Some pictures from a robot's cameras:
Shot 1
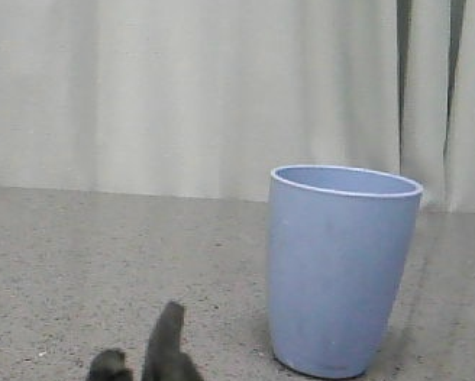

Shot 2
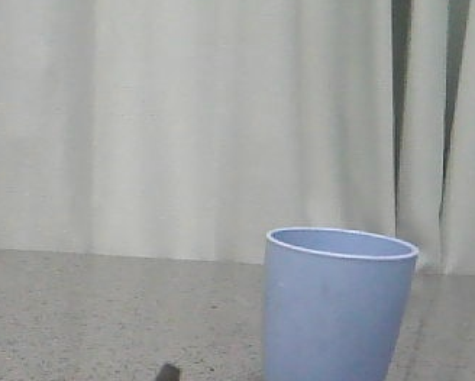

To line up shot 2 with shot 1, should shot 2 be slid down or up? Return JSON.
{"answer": "up"}
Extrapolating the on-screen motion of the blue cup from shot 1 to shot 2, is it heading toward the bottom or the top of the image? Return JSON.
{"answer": "the bottom"}
